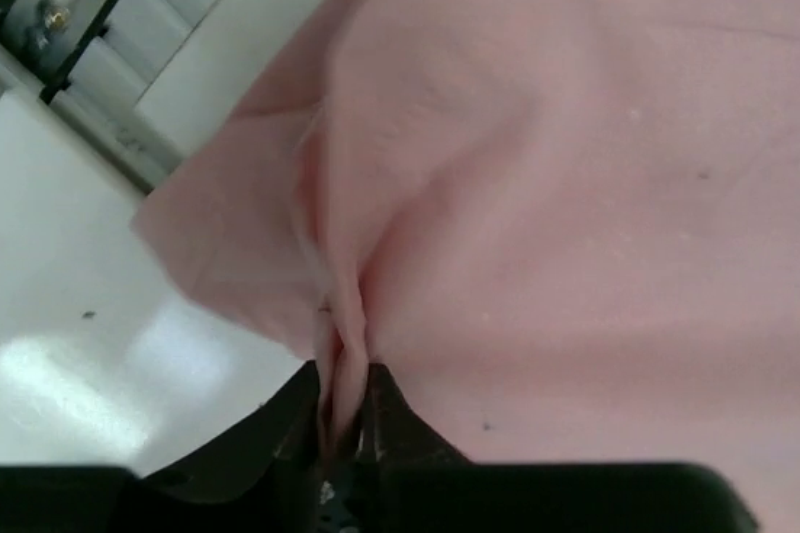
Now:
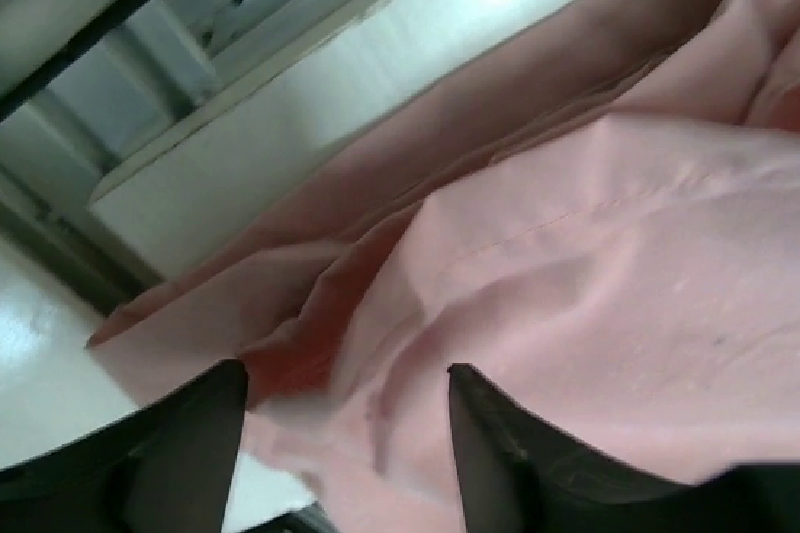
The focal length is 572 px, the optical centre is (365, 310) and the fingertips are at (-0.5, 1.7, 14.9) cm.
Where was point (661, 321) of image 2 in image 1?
[630, 163]
